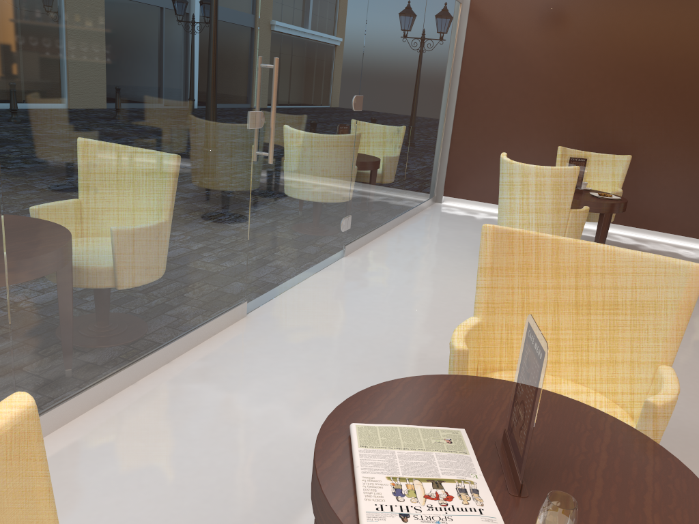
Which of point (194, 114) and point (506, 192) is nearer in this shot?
point (194, 114)

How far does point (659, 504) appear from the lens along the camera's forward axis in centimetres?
127

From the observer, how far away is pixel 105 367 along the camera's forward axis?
2.67 meters

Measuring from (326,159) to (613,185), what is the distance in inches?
135

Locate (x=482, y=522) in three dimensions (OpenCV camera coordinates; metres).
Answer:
(0.25, 0.48, 1.12)

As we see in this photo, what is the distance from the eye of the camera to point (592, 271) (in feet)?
7.26

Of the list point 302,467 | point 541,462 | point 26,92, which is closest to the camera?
point 541,462

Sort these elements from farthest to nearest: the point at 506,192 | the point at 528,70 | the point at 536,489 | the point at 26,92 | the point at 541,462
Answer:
the point at 528,70 → the point at 506,192 → the point at 26,92 → the point at 541,462 → the point at 536,489

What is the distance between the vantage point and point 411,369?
329 cm

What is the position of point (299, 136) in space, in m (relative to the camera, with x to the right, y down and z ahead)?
(-0.33, -0.83, 4.01)

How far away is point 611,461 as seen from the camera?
1.41 metres

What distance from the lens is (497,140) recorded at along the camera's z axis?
775cm

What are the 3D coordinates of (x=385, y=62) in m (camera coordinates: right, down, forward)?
(0.31, -1.74, 5.29)

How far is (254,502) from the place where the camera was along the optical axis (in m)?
2.15

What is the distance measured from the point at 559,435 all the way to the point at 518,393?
9.5 inches

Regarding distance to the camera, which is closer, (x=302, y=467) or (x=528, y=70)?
(x=302, y=467)

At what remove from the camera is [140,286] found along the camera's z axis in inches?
110

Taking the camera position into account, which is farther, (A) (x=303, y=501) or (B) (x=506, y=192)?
(B) (x=506, y=192)

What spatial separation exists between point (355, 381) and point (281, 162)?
1.52 metres

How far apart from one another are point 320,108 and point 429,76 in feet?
9.41

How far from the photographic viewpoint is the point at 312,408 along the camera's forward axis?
2.81 m

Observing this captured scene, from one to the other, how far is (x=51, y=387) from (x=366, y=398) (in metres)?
1.48

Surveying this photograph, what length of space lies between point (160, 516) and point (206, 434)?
1.65 feet
